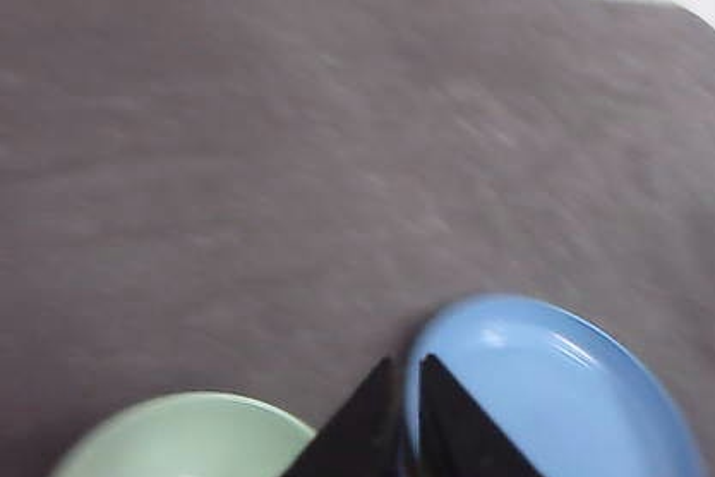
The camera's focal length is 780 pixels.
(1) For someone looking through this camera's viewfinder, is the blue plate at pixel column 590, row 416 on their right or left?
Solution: right
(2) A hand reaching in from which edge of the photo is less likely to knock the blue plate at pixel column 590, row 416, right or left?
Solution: left
